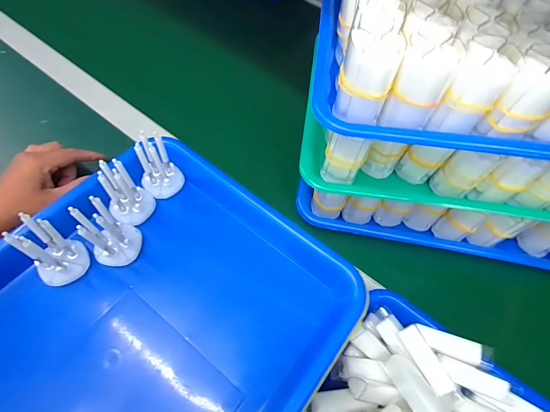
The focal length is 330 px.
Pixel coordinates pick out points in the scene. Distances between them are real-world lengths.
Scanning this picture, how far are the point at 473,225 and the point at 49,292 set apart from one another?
1.330ft

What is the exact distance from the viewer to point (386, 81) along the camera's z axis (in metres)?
0.225

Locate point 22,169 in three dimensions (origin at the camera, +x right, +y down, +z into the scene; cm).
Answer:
(-26.7, -3.9, 33.9)

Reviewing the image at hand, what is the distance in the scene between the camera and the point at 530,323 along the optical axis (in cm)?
43.3

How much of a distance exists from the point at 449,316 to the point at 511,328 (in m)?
0.076

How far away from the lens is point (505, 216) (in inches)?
13.20

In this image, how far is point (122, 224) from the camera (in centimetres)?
27.6

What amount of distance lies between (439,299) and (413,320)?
222 millimetres

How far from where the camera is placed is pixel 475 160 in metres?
0.284

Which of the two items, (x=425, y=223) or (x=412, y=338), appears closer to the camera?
(x=412, y=338)

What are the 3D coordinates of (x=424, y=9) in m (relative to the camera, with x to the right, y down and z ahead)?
(0.105, -0.139, 0.231)

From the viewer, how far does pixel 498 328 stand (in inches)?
18.05

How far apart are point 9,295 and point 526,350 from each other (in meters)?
0.582

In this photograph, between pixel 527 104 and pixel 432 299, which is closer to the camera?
pixel 527 104

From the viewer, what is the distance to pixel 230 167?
0.676m

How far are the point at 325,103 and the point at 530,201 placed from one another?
226 millimetres

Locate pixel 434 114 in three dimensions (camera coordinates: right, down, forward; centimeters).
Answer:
(12.1, -7.0, 25.0)

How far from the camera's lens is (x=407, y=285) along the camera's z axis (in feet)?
1.736

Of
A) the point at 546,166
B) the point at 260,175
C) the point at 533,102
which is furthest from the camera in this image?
the point at 260,175

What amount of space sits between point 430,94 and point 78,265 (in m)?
0.297

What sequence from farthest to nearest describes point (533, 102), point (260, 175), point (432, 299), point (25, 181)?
1. point (260, 175)
2. point (432, 299)
3. point (25, 181)
4. point (533, 102)

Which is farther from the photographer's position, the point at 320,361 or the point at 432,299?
the point at 432,299

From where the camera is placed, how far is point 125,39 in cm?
69.3
